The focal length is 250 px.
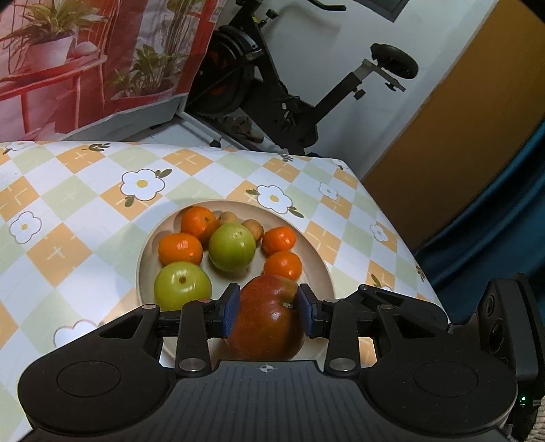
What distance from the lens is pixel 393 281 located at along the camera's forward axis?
349 millimetres

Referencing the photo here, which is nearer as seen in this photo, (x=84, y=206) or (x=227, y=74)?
(x=84, y=206)

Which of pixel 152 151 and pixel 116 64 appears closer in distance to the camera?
pixel 152 151

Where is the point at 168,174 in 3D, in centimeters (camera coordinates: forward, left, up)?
(30.5, 12.7, 7.2)

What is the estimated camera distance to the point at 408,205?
2.410 feet

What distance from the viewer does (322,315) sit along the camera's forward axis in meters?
0.107

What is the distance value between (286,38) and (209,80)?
1.519ft

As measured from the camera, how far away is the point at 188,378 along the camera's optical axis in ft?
0.180

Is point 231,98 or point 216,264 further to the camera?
point 231,98

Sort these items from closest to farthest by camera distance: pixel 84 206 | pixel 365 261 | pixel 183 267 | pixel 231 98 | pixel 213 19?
pixel 183 267
pixel 84 206
pixel 365 261
pixel 213 19
pixel 231 98

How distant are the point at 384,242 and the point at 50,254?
1.534 ft

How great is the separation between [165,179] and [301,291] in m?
0.238

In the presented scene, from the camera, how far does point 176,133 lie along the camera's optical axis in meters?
1.142

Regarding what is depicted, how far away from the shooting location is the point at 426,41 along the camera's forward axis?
757 millimetres

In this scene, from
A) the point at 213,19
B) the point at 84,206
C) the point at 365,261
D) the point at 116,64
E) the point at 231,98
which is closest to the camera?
the point at 84,206

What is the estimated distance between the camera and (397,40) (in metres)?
0.827

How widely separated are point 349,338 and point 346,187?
42.9 centimetres

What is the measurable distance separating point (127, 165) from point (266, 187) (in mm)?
198

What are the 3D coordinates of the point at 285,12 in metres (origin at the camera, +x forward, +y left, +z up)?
(0.955, -0.099, 1.126)

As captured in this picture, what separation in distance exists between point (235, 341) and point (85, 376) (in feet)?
0.322

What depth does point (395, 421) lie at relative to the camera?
0.122 ft

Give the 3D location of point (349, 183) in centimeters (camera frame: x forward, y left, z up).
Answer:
(48.6, -16.6, 9.3)

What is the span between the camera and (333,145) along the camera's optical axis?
4.283 ft
